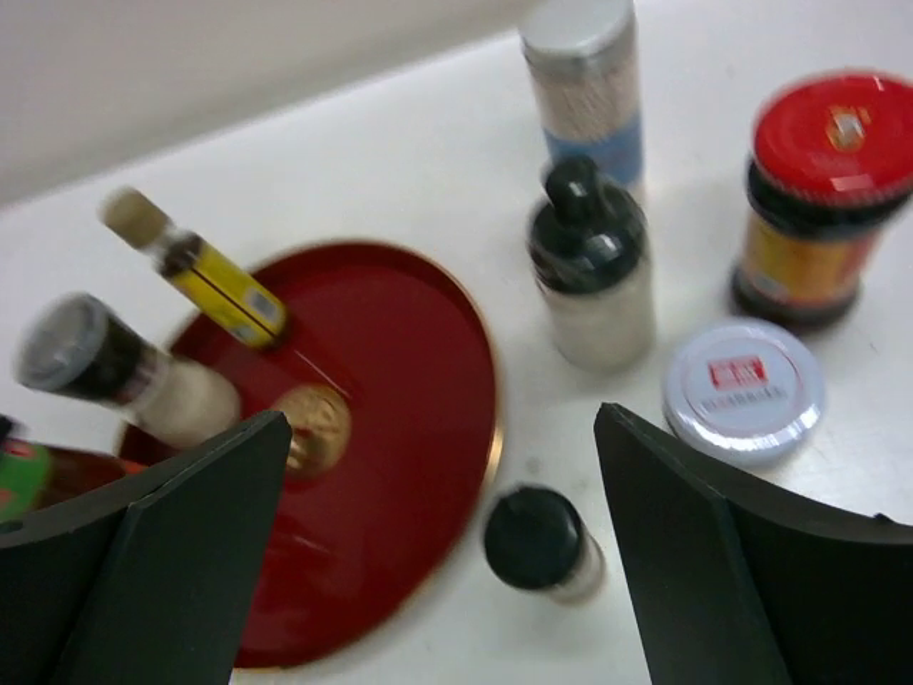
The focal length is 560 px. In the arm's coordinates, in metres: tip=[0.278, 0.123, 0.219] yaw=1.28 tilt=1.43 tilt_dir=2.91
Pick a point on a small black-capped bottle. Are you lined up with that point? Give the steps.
Small black-capped bottle: pixel (535, 540)
Spot straight below the gripper: (527, 509)
Error right in the picture: about 0.002 m
Error up in the picture: about -0.012 m
Picture right, in the arm's axes = (cos(yaw), sin(yaw)) = (cos(1.28), sin(1.28)) = (0.287, 0.958)
Picture up, in the arm's axes = (-sin(yaw), cos(yaw)) = (-0.958, 0.287)
Move = error right * picture right + error up * picture up = 0.002 * (0.287, 0.958) + (-0.012) * (-0.958, 0.287) = (0.012, -0.002) m
Goal = tip + move = (0.278, 0.123) + (0.012, -0.002) = (0.290, 0.121) m
Distance to move = sqrt(0.012^2 + (-0.002)^2) = 0.012 m
Lined up (within 0.02 m)? 0.012 < 0.02, so yes
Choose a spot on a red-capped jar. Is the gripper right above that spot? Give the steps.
Red-capped jar: pixel (828, 186)
Spot straight below the gripper: (527, 509)
Error right in the picture: about 0.135 m
Error up in the picture: about 0.106 m
Picture right, in the arm's axes = (cos(yaw), sin(yaw)) = (cos(1.28), sin(1.28)) = (0.287, 0.958)
Picture up, in the arm's axes = (-sin(yaw), cos(yaw)) = (-0.958, 0.287)
Move = error right * picture right + error up * picture up = 0.135 * (0.287, 0.958) + 0.106 * (-0.958, 0.287) = (-0.063, 0.160) m
Goal = tip + move = (0.278, 0.123) + (-0.063, 0.160) = (0.215, 0.283) m
Distance to move = sqrt((-0.063)^2 + 0.160^2) = 0.172 m
Lined up (within 0.02 m)? 0.172 >= 0.02, so no
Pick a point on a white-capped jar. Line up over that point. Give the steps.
White-capped jar: pixel (742, 388)
Spot straight below the gripper: (527, 509)
Error right in the picture: about 0.090 m
Error up in the picture: about 0.044 m
Picture right, in the arm's axes = (cos(yaw), sin(yaw)) = (cos(1.28), sin(1.28)) = (0.287, 0.958)
Picture up, in the arm's axes = (-sin(yaw), cos(yaw)) = (-0.958, 0.287)
Move = error right * picture right + error up * picture up = 0.090 * (0.287, 0.958) + 0.044 * (-0.958, 0.287) = (-0.016, 0.099) m
Goal = tip + move = (0.278, 0.123) + (-0.016, 0.099) = (0.262, 0.222) m
Distance to move = sqrt((-0.016)^2 + 0.099^2) = 0.100 m
Lined up already (within 0.02 m)? 0.100 >= 0.02, so no
